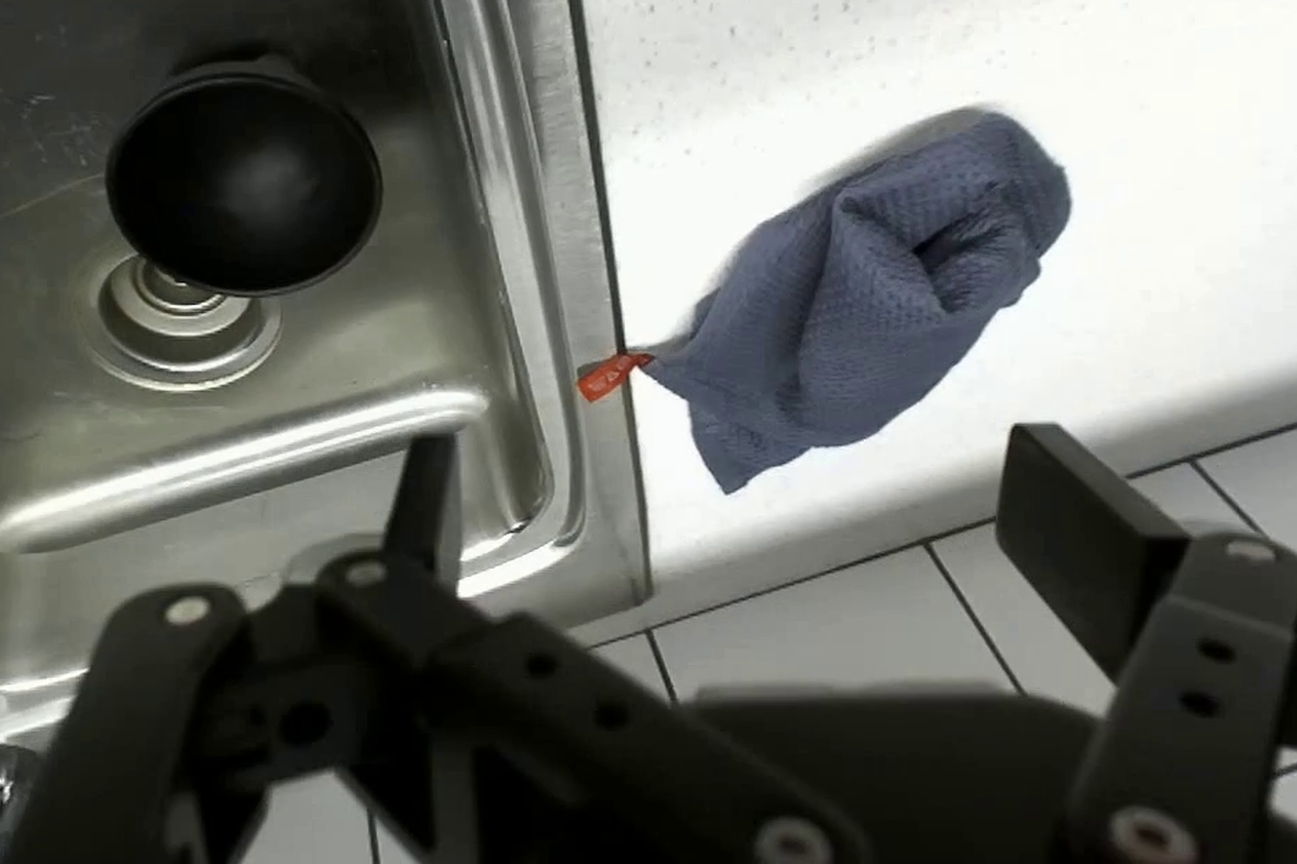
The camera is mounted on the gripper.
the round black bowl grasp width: 0.118 m
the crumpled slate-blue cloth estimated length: 0.214 m
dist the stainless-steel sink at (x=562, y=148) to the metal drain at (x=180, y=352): 0.318 m
